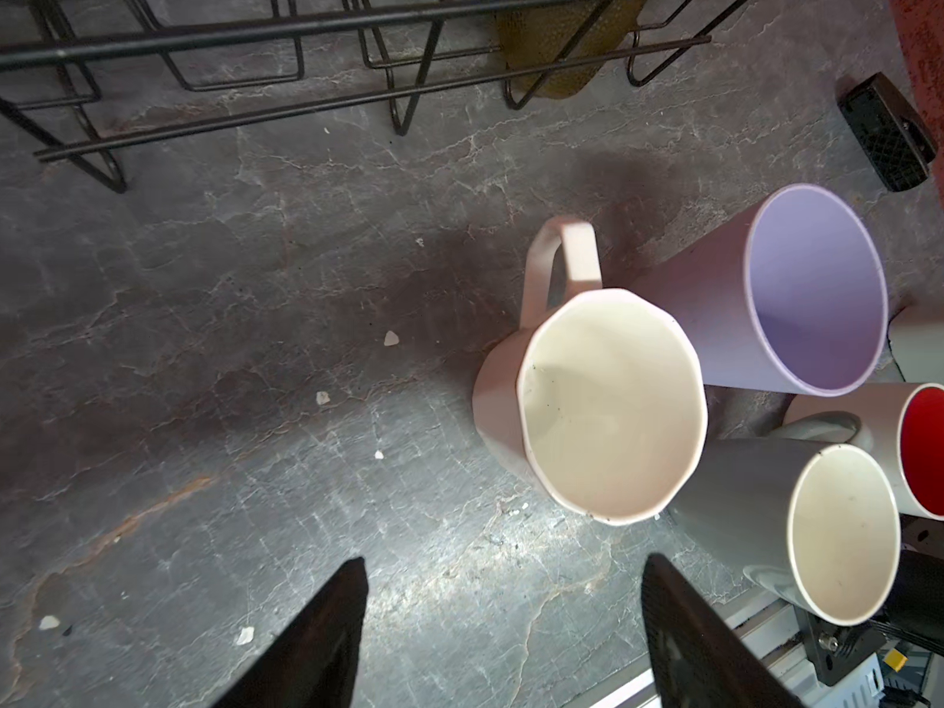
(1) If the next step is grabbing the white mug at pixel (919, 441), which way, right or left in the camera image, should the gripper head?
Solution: Right.
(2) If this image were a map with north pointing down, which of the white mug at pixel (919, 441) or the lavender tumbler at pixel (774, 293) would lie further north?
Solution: The white mug.
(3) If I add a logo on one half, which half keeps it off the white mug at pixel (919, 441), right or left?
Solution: Left.
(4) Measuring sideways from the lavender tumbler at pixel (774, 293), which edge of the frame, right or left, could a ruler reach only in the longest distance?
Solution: Left.
